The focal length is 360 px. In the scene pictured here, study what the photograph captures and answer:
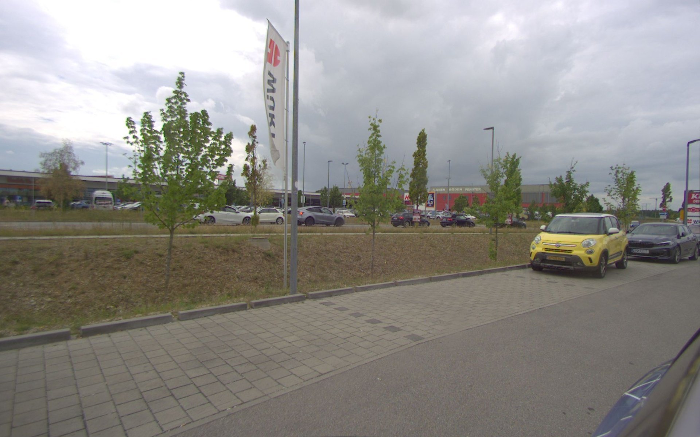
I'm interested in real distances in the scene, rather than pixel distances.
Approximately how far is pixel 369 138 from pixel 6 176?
78.8 m

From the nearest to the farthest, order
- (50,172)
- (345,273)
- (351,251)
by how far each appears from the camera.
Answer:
(345,273) < (351,251) < (50,172)

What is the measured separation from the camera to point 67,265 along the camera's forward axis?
9.78 meters

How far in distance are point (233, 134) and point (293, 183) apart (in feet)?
10.6

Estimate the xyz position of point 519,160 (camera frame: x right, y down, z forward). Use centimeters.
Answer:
(1532, -456, 3179)

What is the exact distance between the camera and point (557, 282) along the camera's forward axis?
8491mm

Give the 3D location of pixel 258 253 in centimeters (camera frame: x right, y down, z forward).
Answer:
(-314, 137, 1306)

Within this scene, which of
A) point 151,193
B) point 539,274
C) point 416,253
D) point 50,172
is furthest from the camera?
point 50,172

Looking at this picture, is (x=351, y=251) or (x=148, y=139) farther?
(x=351, y=251)

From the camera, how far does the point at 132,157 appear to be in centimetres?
823

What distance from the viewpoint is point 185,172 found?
873 cm

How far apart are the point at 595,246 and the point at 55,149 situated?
37.4 m

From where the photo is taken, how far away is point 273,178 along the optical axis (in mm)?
42167

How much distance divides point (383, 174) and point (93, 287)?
9.46 metres

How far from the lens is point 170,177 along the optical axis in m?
8.33

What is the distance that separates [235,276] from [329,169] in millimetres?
33560

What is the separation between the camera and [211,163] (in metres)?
8.96

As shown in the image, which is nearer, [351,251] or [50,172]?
[351,251]

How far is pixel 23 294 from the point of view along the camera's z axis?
8742mm

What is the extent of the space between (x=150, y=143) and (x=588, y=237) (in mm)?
11103

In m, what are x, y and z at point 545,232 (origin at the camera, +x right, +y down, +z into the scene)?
(5.68, 0.50, 10.25)

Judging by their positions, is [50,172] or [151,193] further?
[50,172]

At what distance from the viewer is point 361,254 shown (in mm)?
15991
